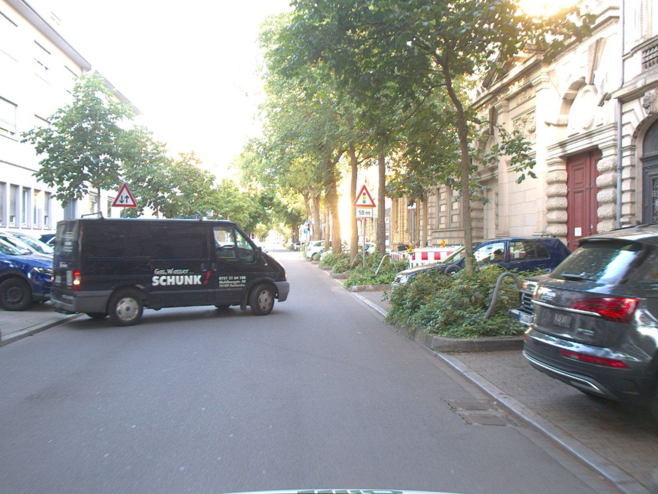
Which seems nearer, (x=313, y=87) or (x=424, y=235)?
(x=313, y=87)

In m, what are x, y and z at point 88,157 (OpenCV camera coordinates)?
(-6.79, -2.41, 18.57)

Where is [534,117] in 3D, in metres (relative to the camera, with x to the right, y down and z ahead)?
(7.07, -4.24, 23.02)

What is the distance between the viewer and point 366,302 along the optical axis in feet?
57.7

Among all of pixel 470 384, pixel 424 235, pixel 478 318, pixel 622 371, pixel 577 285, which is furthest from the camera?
pixel 424 235

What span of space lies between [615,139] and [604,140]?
28.7 inches

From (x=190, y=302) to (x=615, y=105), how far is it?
1201 centimetres

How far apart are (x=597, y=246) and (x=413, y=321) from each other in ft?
17.9

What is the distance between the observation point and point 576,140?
64.2 ft

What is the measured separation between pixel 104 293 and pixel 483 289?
6740 mm

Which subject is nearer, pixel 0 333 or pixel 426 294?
pixel 0 333

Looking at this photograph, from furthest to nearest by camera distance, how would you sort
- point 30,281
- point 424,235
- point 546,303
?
point 424,235 → point 30,281 → point 546,303

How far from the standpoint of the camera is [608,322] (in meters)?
5.23

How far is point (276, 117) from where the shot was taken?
29.2 m

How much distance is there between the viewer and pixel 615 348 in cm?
514

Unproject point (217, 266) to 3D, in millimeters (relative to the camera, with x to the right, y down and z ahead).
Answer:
(-2253, 386, 13384)

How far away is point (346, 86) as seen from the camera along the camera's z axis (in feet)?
40.2

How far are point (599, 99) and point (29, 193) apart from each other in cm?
2358

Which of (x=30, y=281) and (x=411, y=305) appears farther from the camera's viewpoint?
(x=30, y=281)

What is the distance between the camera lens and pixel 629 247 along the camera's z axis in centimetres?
550

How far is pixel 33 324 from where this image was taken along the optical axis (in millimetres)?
12294

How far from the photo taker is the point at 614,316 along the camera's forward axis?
519 centimetres

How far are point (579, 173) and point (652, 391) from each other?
54.0 ft
